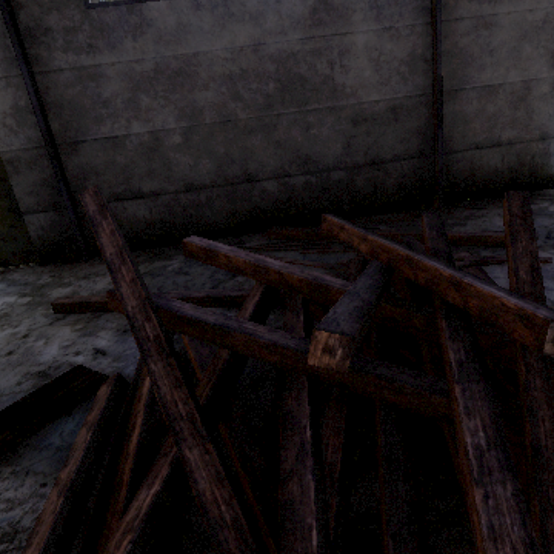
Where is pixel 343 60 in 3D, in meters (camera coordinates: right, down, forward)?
(1.40, -4.41, 9.97)

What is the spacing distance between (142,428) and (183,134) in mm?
7114

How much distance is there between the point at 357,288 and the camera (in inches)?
165

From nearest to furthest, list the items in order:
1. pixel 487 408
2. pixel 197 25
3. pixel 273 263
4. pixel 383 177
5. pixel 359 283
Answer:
1. pixel 487 408
2. pixel 359 283
3. pixel 273 263
4. pixel 197 25
5. pixel 383 177

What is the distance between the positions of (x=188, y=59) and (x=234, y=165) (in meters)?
2.23

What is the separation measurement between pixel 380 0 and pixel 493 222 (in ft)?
16.2

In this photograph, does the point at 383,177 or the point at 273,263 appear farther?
the point at 383,177

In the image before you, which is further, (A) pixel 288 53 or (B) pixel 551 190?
(B) pixel 551 190

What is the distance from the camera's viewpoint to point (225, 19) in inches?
378

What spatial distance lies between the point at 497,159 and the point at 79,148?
29.8 feet

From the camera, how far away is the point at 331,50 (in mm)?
9881

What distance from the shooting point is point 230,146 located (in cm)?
1054

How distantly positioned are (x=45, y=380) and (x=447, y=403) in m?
5.44

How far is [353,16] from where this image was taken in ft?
31.7

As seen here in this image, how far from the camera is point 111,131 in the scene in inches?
406

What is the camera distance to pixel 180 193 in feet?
35.7

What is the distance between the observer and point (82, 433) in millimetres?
4876

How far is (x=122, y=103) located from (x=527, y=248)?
28.1 ft

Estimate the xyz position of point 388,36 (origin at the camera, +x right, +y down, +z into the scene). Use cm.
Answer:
(228, -487, 982)

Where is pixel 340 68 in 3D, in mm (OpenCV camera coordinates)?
(1339, -4276, 10023)

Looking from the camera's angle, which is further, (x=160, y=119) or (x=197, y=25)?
(x=160, y=119)

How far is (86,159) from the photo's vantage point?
10.5 metres

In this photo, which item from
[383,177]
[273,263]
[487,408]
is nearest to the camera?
[487,408]
